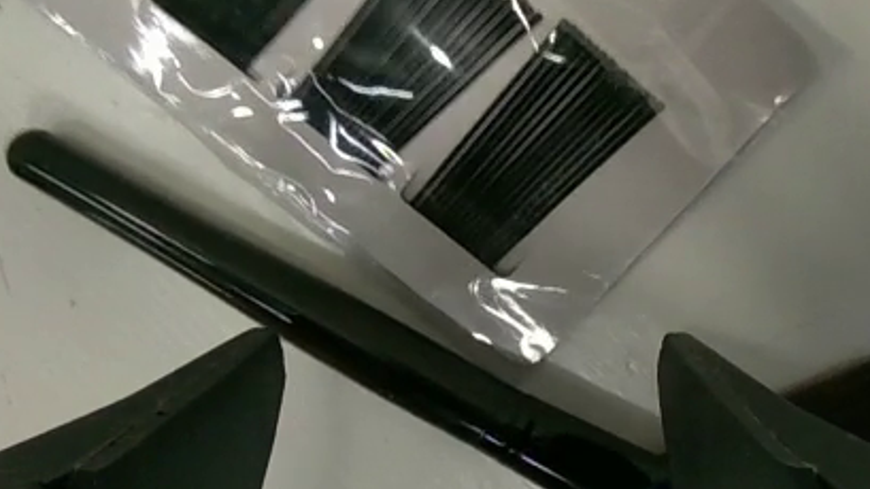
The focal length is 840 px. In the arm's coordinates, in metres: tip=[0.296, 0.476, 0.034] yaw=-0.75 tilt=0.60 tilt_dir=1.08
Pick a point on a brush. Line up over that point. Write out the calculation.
Brush: at (332, 332)
Going straight down, the gripper lands at: (481, 320)
Error right in the image ≈ -0.028 m
Error up in the image ≈ -0.002 m
Image right, in the arm's axes = (cos(yaw), sin(yaw)) = (cos(-0.75), sin(-0.75)) = (0.732, -0.682)
Image up, in the arm's axes = (-sin(yaw), cos(yaw)) = (0.682, 0.732)
Move = error right × image right + error up × image up = -0.028 × (0.732, -0.682) + (-0.002) × (0.682, 0.732) = (-0.022, 0.018) m
Goal = tip + move = (0.296, 0.476) + (-0.022, 0.018) = (0.274, 0.494) m
Length of the move = √((-0.022)² + 0.018²) = 0.028 m
Lined up before the move (within 0.02 m)? 0.028 ≥ 0.02, so no
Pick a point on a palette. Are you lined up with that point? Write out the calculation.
Palette: at (364, 3)
Going straight down, the gripper lands at: (481, 320)
Error right in the image ≈ -0.020 m
Error up in the image ≈ 0.059 m
Image right, in the arm's axes = (cos(yaw), sin(yaw)) = (cos(-0.75), sin(-0.75)) = (0.732, -0.682)
Image up, in the arm's axes = (-sin(yaw), cos(yaw)) = (0.682, 0.732)
Move = error right × image right + error up × image up = -0.020 × (0.732, -0.682) + 0.059 × (0.682, 0.732) = (0.026, 0.057) m
Goal = tip + move = (0.296, 0.476) + (0.026, 0.057) = (0.322, 0.533) m
Length of the move = √(0.026² + 0.057²) = 0.063 m
Lined up (within 0.02 m)? 0.063 ≥ 0.02, so no
